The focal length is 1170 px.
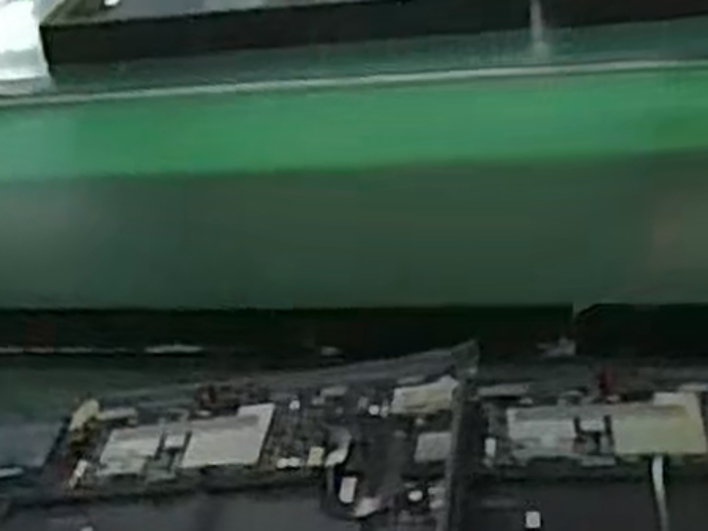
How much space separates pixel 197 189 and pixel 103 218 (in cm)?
10.6

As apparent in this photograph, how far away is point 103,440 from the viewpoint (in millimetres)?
551

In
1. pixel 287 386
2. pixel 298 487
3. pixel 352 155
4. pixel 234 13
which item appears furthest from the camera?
pixel 352 155

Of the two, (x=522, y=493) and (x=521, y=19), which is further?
(x=521, y=19)

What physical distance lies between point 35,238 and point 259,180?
24.6cm

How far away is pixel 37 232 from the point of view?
1.162m

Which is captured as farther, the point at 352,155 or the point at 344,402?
the point at 352,155

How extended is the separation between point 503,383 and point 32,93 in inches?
24.05

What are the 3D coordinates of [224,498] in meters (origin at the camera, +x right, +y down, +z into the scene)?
(-0.055, 0.100, 0.497)

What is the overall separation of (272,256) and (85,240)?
206 millimetres

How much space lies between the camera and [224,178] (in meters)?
1.234

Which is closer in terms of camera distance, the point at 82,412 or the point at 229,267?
the point at 82,412

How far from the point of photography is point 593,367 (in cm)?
56.0

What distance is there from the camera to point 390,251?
130.8 cm

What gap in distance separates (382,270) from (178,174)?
25.6 centimetres

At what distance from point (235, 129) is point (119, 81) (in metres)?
0.206

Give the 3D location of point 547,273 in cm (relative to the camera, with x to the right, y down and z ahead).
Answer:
(23.2, 1.0, 141.3)

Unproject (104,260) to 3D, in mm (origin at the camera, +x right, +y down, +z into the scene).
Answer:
(-262, -5, 1215)

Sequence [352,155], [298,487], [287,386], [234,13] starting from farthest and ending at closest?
[352,155], [234,13], [287,386], [298,487]

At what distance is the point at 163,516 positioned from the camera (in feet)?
1.640

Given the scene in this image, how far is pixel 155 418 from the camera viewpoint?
0.555 m

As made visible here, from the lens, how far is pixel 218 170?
1226 mm

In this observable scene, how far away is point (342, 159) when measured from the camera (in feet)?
4.116
